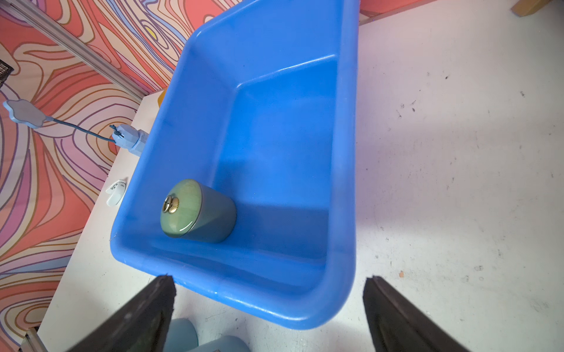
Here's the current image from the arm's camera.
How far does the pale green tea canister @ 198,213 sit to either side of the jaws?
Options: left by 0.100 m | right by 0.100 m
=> left by 0.100 m
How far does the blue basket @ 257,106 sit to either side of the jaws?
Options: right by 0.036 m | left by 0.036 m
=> left by 0.036 m
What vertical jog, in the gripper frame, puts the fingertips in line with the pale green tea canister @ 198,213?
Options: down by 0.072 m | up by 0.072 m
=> down by 0.072 m
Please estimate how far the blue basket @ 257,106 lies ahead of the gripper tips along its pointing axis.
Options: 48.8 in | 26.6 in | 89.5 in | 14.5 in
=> 14.5 in
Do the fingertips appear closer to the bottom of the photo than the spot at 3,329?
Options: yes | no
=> no
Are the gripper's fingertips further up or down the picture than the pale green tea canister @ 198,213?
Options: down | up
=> down
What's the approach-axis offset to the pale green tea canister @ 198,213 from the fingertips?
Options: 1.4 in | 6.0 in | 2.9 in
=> 6.0 in
